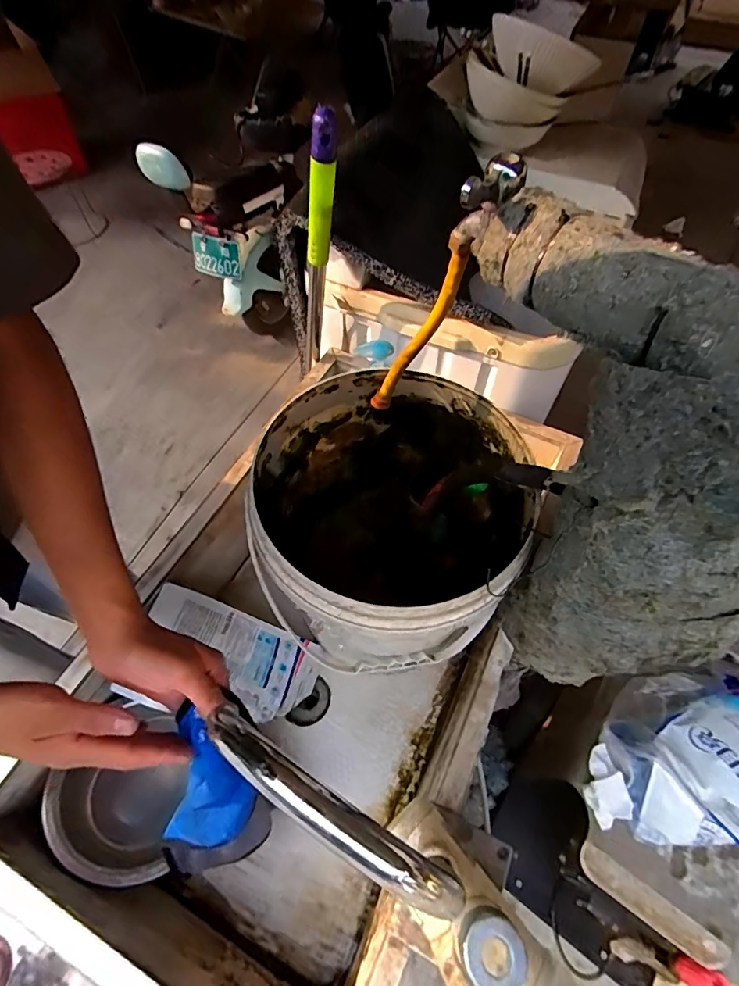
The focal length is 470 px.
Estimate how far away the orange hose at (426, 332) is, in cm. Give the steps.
Endpoints: (465, 241), (383, 410)
Physical span ≈ 18.9 cm
Span in pixels = √((465 - 383)² + (410 - 241)²) = 188 px
Distance = focal length · physical span / span in pixels = 470 · 18.9 / 188 = 47.2 cm
